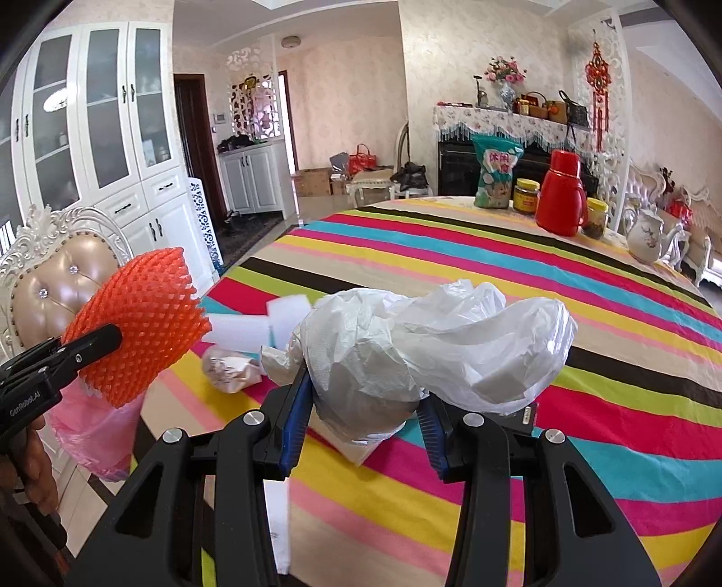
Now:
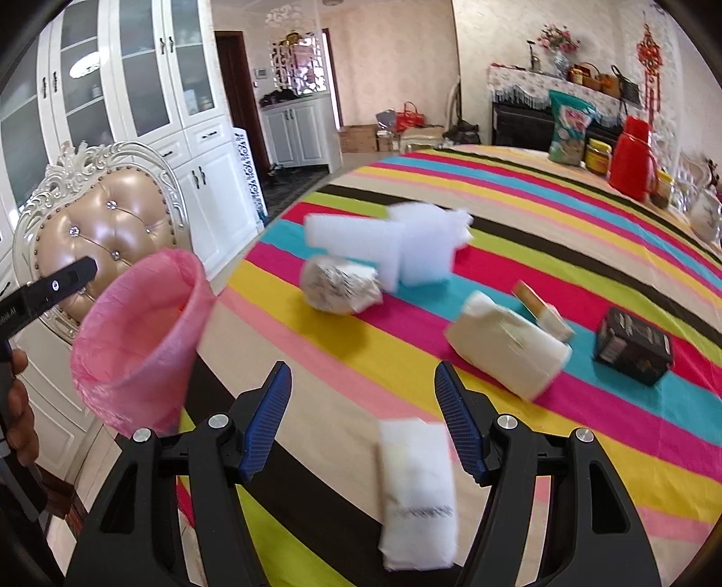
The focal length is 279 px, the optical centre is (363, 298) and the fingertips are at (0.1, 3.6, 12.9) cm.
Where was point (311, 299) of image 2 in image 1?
[211, 380]
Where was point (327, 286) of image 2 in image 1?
[216, 374]
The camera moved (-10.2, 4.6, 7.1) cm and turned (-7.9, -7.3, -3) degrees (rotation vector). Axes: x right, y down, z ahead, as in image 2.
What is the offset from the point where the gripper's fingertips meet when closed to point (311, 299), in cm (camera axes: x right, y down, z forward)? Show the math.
Same point in image 1: (211, 380)
Lens distortion: too large to triangulate
Depth by eye ≈ 25.1 cm
Right of the camera = (x − centre x) × depth ÷ focal length = (311 − 363) × 25.1 ÷ 279 = -4.7 cm
Down from the camera = (y − centre y) × depth ÷ focal length = (299 − 298) × 25.1 ÷ 279 = 0.1 cm
Offset = (right, down, depth) − fingertips = (-4.7, 0.1, 25.1) − (0.1, 3.6, 12.9) = (-4.8, -3.5, 12.2) cm
Would the fingertips close on that exact spot? no
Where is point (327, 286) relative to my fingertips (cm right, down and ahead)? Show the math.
Same point in image 1: (216, 374)
Lens distortion: too large to triangulate
Depth by eye ≈ 22.8 cm
Right of the camera = (x − centre x) × depth ÷ focal length = (327 − 363) × 22.8 ÷ 279 = -2.9 cm
Down from the camera = (y − centre y) × depth ÷ focal length = (286 − 298) × 22.8 ÷ 279 = -1.0 cm
Offset = (right, down, depth) − fingertips = (-2.9, -1.0, 22.8) − (0.1, 3.6, 12.9) = (-3.0, -4.6, 9.9) cm
Would the fingertips close on that exact spot? no
